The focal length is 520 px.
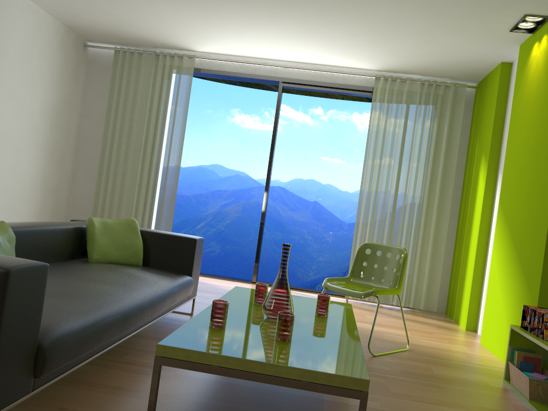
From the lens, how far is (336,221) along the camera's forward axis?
12267mm

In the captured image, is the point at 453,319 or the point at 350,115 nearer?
the point at 453,319

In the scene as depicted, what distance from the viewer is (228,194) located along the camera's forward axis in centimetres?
1237

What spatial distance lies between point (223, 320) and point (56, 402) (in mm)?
761

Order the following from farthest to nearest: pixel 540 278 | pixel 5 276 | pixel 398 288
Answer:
pixel 398 288, pixel 540 278, pixel 5 276

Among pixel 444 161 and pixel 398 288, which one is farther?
pixel 444 161

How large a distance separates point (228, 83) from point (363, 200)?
7.24m

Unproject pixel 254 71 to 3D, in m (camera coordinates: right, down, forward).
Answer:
(-0.24, -1.60, 6.27)

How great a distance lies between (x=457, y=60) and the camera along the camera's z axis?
5227 mm

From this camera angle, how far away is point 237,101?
12.4m

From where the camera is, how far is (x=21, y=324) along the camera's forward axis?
5.68ft

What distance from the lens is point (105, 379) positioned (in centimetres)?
250

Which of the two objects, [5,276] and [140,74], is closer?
[5,276]

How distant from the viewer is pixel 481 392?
312 cm

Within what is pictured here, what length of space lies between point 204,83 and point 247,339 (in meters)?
10.6

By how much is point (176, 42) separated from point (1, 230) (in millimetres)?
3834

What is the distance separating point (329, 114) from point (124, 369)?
10342mm

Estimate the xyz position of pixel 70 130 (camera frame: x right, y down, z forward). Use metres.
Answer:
(-2.45, -0.89, 6.29)

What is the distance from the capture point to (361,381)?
1.91 m

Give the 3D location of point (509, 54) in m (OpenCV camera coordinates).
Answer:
(2.18, -1.40, 4.86)

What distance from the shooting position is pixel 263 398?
2542mm

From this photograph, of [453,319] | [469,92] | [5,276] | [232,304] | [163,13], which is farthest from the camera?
[469,92]

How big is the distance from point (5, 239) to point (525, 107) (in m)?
3.88
